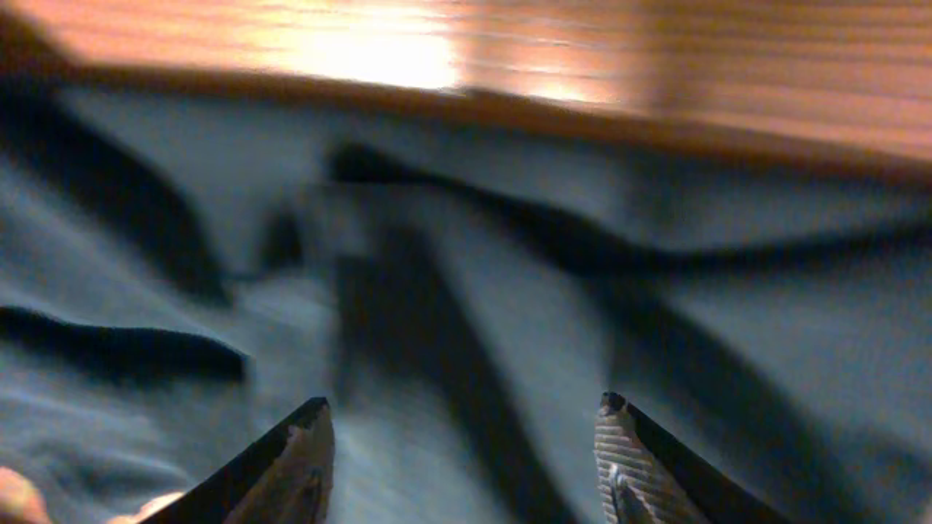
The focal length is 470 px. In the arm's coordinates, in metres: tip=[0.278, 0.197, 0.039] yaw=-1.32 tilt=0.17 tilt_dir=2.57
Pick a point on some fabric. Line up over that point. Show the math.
Fabric: pixel (452, 277)
Where the gripper would land: (480, 313)
Error right in the picture ≈ -0.008 m
Error up in the picture ≈ 0.010 m
Picture right, in the arm's axes = (cos(yaw), sin(yaw)) = (cos(-1.32), sin(-1.32)) = (0.248, -0.969)
Picture up, in the arm's axes = (-sin(yaw), cos(yaw)) = (0.969, 0.248)
Move = error right · picture right + error up · picture up = -0.008 · (0.248, -0.969) + 0.010 · (0.969, 0.248) = (0.008, 0.010) m
Target = tip + move = (0.278, 0.197) + (0.008, 0.010) = (0.286, 0.207) m
Distance to move = √(0.008² + 0.010²) = 0.013 m
Lined up before moving (within 0.02 m)? 0.013 < 0.02, so yes
